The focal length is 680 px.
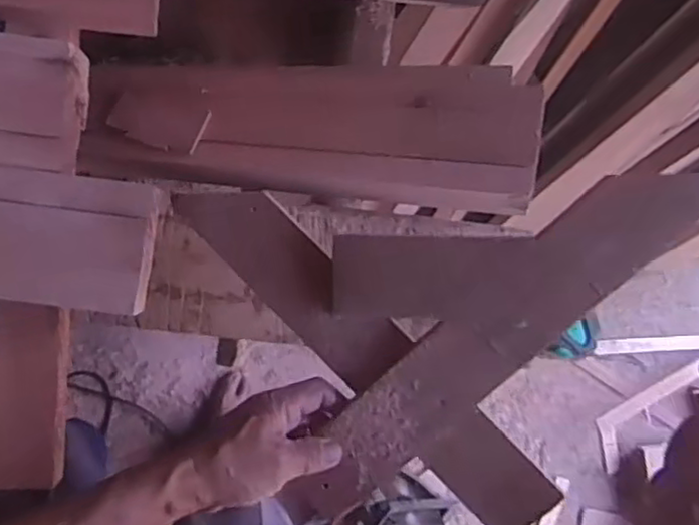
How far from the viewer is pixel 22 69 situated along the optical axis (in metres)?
0.533

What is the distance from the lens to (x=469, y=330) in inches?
20.26

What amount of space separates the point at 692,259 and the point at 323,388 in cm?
120.4

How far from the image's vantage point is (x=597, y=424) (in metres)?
1.472

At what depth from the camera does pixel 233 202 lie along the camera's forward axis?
519 mm

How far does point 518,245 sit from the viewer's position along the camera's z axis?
49.4 cm

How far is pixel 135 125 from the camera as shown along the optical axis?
2.262 ft

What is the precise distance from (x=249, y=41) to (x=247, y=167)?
663 mm

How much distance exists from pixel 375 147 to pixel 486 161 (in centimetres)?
10.2

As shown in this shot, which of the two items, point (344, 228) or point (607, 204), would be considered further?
point (344, 228)

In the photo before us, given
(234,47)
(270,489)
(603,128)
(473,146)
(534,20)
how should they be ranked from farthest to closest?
1. (234,47)
2. (603,128)
3. (534,20)
4. (473,146)
5. (270,489)

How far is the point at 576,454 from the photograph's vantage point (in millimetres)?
1465

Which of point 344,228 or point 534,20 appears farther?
point 534,20

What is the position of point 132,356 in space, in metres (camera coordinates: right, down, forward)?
(-0.425, 0.182, 1.286)

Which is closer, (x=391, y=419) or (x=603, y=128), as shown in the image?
(x=391, y=419)

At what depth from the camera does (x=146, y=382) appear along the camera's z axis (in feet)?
4.242

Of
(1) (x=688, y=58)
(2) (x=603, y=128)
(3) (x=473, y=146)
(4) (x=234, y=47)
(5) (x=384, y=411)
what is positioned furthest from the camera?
(4) (x=234, y=47)

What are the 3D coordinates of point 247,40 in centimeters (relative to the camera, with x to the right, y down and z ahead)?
(-19.6, -42.0, 126.2)

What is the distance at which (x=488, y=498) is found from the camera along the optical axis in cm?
53.9

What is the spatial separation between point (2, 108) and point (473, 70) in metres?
0.474

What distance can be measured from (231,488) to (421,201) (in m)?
0.320

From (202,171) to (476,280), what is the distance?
324 millimetres

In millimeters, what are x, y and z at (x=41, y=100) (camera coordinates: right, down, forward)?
(-260, -137, 538)
